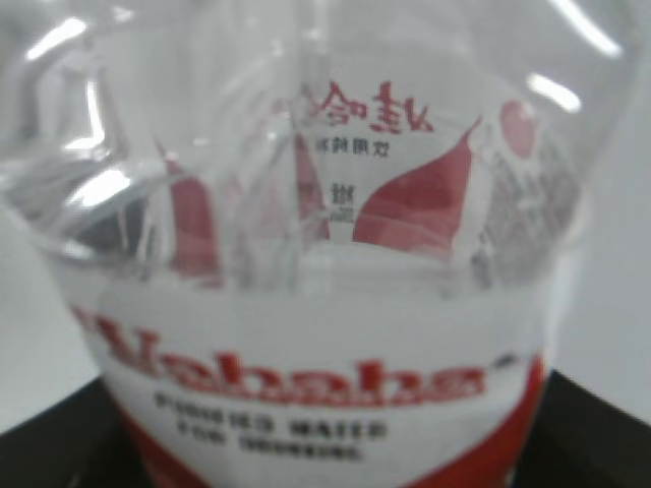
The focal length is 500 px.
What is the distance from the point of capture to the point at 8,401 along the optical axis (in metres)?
0.279

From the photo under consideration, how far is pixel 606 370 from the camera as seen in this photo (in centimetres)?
31.8

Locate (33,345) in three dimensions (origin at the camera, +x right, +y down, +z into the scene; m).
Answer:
(-0.165, 0.067, 0.283)

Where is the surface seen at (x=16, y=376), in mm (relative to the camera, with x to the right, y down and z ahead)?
(-174, 84, 281)

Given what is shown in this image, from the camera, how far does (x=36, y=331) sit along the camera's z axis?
0.932 feet

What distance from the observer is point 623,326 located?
1.063 feet

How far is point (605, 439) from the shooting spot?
0.209 feet

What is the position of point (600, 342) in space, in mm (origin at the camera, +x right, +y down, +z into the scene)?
(175, 75, 323)

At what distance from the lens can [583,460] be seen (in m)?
0.061

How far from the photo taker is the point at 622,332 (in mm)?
323

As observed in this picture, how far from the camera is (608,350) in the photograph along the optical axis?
0.321 meters

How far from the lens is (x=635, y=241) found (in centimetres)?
33.5
